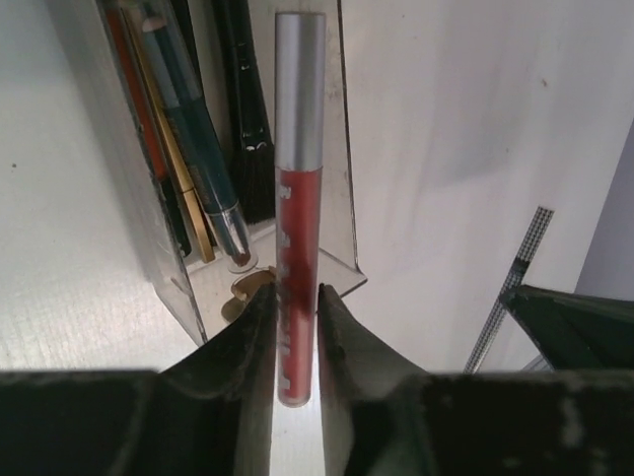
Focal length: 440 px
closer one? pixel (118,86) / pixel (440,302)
pixel (118,86)

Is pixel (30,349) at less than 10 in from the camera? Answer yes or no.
yes

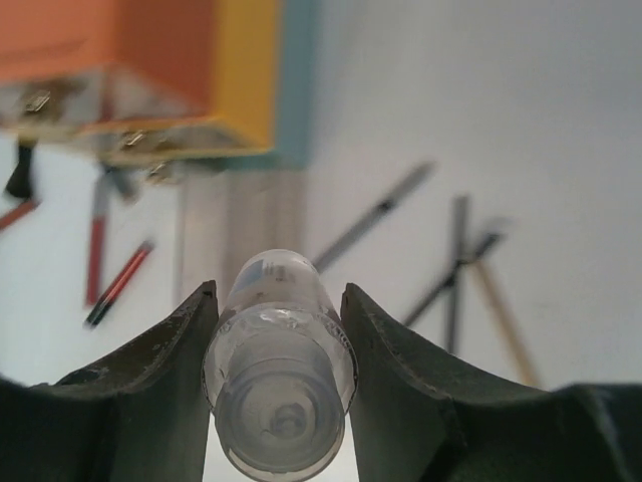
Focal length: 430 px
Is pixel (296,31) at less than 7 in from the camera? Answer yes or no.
no

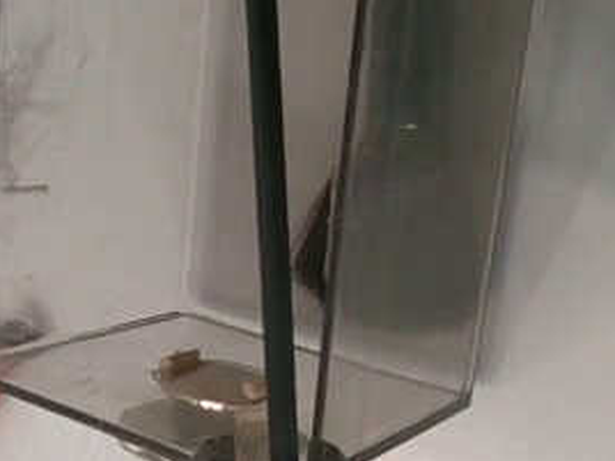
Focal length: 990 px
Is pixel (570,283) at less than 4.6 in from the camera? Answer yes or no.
no

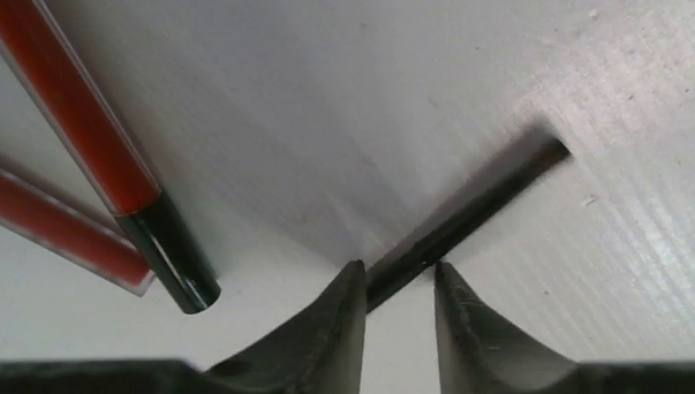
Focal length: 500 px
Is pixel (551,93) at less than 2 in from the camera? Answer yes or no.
no

